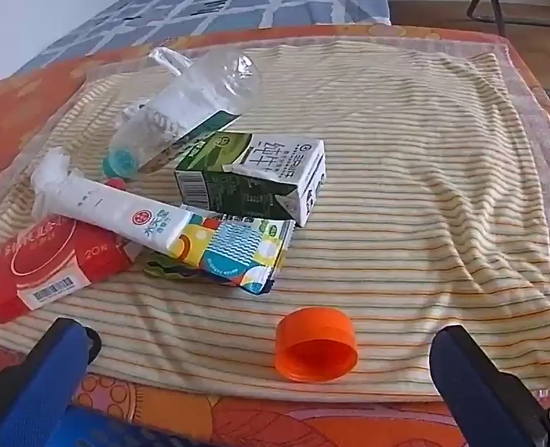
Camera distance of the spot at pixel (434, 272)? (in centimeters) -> about 27.6 centimetres
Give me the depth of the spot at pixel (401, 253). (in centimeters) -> about 29.3 centimetres
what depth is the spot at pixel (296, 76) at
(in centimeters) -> about 50.2 centimetres
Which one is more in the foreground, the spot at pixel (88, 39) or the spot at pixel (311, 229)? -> the spot at pixel (311, 229)
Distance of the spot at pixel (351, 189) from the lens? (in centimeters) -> about 34.7 centimetres
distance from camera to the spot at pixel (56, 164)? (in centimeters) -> about 39.2 centimetres
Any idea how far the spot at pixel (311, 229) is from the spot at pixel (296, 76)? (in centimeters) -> about 25.8 centimetres
